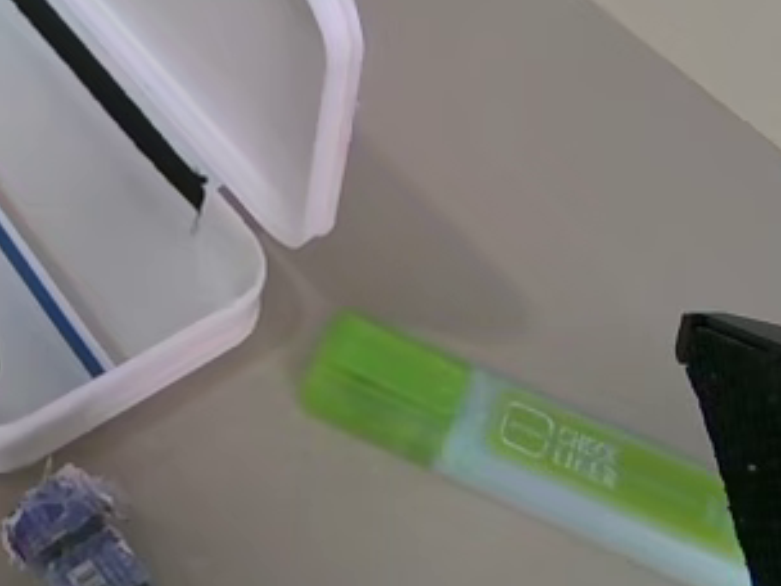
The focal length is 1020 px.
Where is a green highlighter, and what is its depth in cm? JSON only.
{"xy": [533, 453], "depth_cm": 21.0}
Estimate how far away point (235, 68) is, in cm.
20.2
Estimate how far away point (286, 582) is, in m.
0.198
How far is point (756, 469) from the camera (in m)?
0.089
